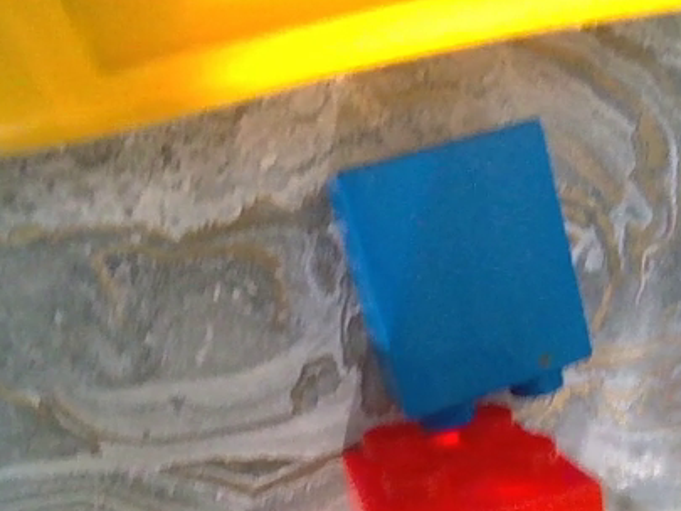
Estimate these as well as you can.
the blue brick @ x=459, y=273 camera distance - 9.6 cm
the spot at x=306, y=34 distance to camera - 7.2 cm
depth at the spot at x=190, y=405 - 10.7 cm
the spot at x=523, y=363 depth from viewpoint - 9.8 cm
the spot at x=646, y=100 distance from lens - 11.5 cm
the spot at x=263, y=343 z-depth - 10.8 cm
